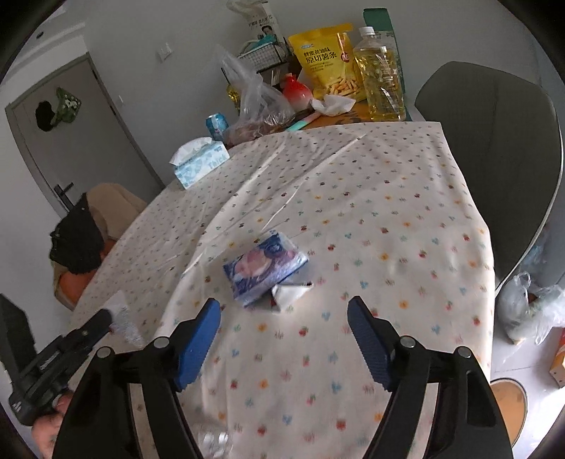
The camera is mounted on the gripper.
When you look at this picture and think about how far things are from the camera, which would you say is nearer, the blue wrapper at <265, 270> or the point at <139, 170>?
the blue wrapper at <265, 270>

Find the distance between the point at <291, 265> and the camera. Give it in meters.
around 0.188 m

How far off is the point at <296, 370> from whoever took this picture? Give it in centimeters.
around 14.2 cm

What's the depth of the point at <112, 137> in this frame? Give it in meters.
around 1.183 m

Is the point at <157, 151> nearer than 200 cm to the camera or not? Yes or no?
yes

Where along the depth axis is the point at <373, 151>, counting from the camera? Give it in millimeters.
around 314 mm

